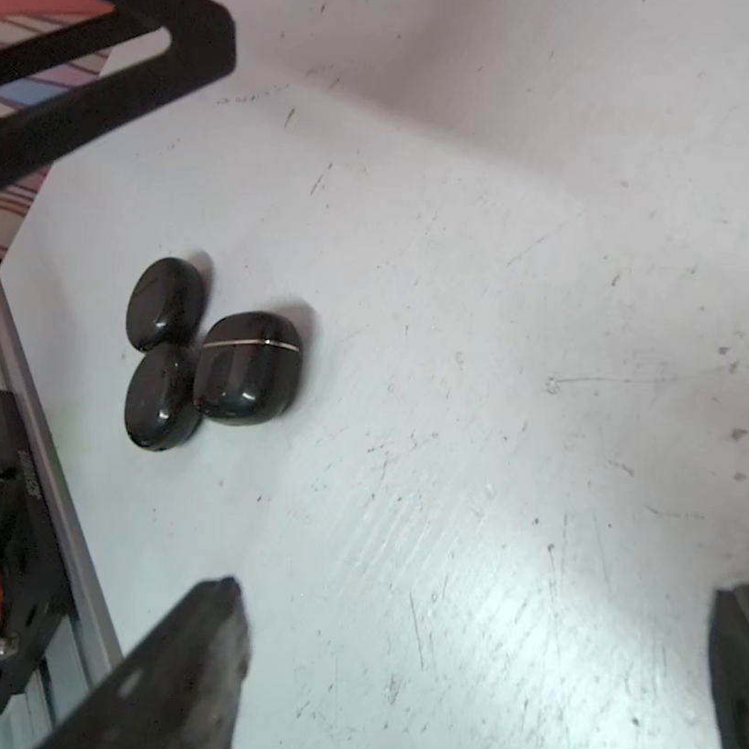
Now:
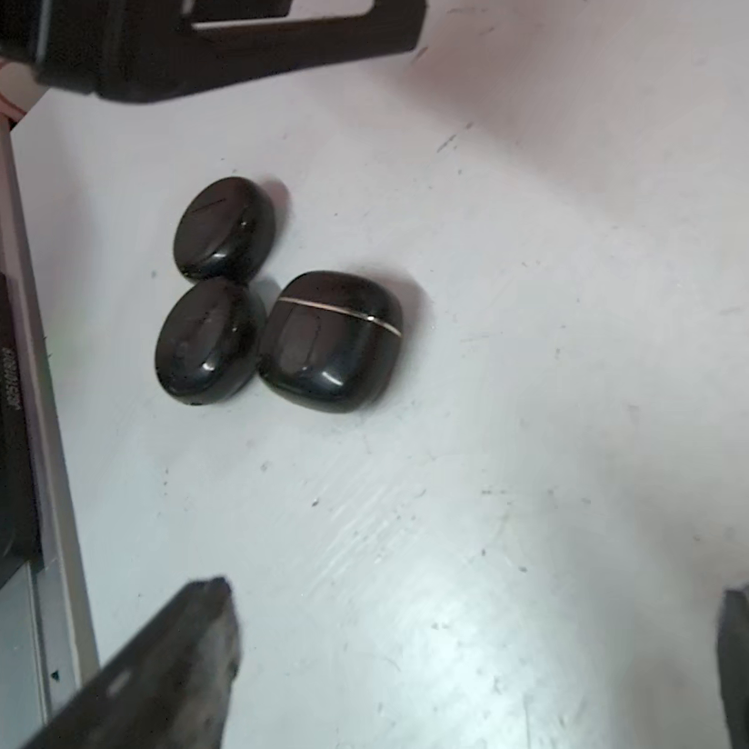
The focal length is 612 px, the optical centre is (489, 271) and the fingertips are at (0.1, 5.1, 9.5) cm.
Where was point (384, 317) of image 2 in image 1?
[278, 338]
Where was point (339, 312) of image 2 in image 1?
[245, 343]
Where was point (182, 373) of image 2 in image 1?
[146, 427]
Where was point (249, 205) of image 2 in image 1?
[177, 278]
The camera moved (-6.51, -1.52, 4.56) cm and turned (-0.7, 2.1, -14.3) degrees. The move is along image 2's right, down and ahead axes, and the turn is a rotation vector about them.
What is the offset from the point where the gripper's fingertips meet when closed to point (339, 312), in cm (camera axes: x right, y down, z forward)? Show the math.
Match in image 1: (245, 343)
Lens distortion: small
Without the rotation = (245, 343) rotated by (0.7, -2.1, 14.3) degrees = (209, 270)
Shift in x = 209 - 339 = -130 px
Pixels from centre = 209 - 489 = -280 px
Depth = (focal length * move right - pixels from centre * move ahead) / shift = (612 * (-6.51) - (-280) * 4.56) / (-130) = (-3984.12 - (-1276.8)) / (-130) = -2707.32 / (-130) = 20.8 cm
Right of the camera = (x - centre x) * depth / focal length = (339 - 489) * 20.8 / 612 = -5.1 cm
Down from the camera = (y - centre y) * depth / focal length = (312 - 271) * 20.8 / 612 = 1.4 cm
From the fingertips = (right, down, depth) - fingertips = (-5.1, 1.4, 20.8) - (0.1, 5.1, 9.5) = (-5.2, -3.7, 11.3) cm
Would closing now pinch that exact spot? no
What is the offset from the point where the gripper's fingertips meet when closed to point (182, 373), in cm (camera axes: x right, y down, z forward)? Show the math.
Match in image 1: (146, 427)
Lens distortion: small
Without the rotation = (146, 427) rotated by (0.7, -2.1, 14.3) degrees = (89, 328)
Shift in x = 89 - 182 = -93 px
Pixels from centre = 89 - 489 = -400 px
Depth = (focal length * move right - pixels from centre * move ahead) / shift = (612 * (-6.51) - (-400) * 4.56) / (-93) = (-3984.12 - (-1824)) / (-93) = -2160.12 / (-93) = 23.2 cm
Right of the camera ~ -11.6 cm
Down from the camera ~ 3.6 cm
From the fingertips = (right, down, depth) - fingertips = (-11.6, 3.6, 23.2) - (0.1, 5.1, 9.5) = (-11.7, -1.5, 13.7) cm
Would closing now pinch that exact spot? no
